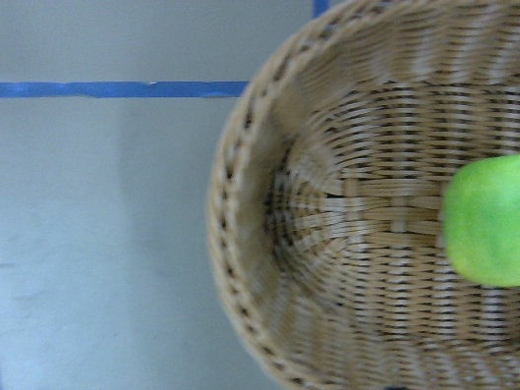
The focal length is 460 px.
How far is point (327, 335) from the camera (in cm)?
29.3
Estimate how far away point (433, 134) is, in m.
0.285
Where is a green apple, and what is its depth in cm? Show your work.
Location: (482, 198)
Endpoints: (481, 160), (481, 283)
Size in the image = 283 - 160 = 123 px
True size ≈ 7.0 cm
Depth = focal length × true size / size in the image = 460 × 7.0 / 123 = 26.2 cm
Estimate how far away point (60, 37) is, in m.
0.288
